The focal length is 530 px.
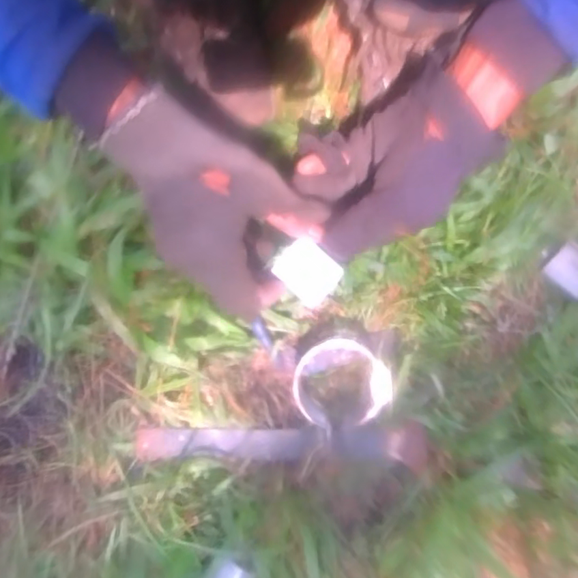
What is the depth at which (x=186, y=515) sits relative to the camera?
1.689 feet

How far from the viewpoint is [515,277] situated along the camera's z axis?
0.501 meters

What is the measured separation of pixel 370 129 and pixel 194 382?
0.289m

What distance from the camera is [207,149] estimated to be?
1.179 feet

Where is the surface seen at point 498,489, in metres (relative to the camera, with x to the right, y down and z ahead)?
(0.190, 0.178, 0.486)

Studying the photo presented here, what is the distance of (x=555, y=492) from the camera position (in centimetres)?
47.7

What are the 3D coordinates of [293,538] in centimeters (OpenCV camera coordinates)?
(0.6, 22.1, 50.8)

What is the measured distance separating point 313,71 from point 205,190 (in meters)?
0.265

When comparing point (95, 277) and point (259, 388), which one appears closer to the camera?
point (95, 277)

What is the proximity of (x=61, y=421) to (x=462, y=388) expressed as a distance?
38.1 cm

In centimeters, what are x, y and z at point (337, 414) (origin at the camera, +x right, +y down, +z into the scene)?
(4.9, 11.9, 52.8)

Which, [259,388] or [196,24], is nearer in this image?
[196,24]

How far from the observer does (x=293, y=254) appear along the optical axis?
410mm

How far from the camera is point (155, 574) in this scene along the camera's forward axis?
0.522 metres

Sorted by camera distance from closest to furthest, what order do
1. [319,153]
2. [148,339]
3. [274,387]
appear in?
[319,153] → [148,339] → [274,387]

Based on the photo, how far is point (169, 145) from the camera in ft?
1.154

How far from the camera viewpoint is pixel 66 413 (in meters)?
0.541

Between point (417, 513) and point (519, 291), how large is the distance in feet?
0.743

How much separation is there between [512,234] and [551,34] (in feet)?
0.632

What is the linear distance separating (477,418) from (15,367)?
46.2cm

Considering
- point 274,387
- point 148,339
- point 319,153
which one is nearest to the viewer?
point 319,153

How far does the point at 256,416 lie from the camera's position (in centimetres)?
54.5

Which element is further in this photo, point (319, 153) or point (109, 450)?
point (109, 450)
